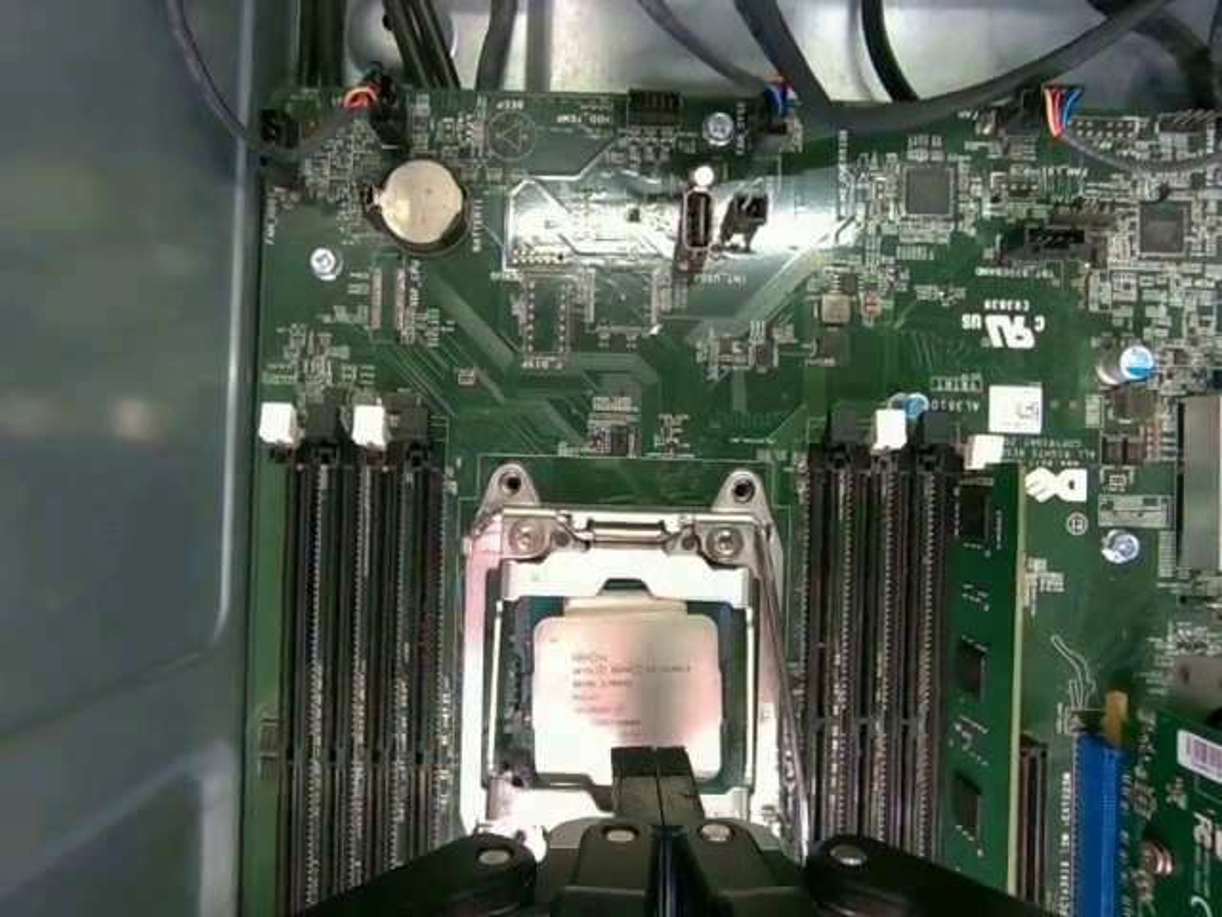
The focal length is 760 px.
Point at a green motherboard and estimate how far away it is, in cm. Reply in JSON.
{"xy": [978, 577], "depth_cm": 16.4}
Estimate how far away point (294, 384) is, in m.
0.183
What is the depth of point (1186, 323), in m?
0.184
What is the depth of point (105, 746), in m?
0.135
